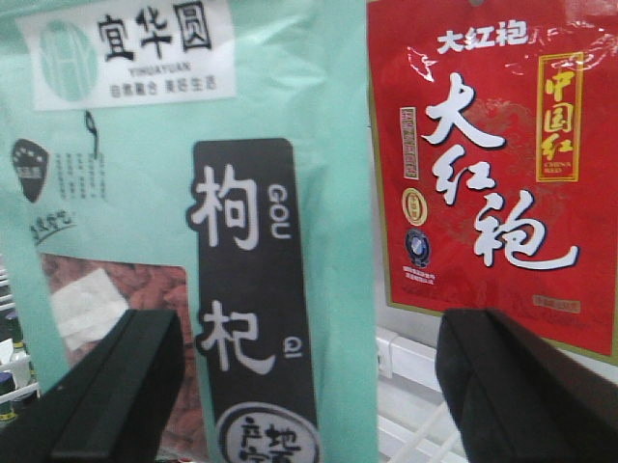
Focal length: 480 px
From the viewpoint of this photo, the spot at (68,176) is 0.141 m away.
The spot at (398,242) has a depth from the camera of 0.341 m.
The spot at (199,160) sits 0.124 m from the camera.
The photo places the spot at (254,179) at a depth of 0.117 m.
The segment joining the spot at (556,237) and the spot at (254,179) has a length of 0.215 m.
Looking through the camera, the spot at (598,171) is about 0.247 m away.
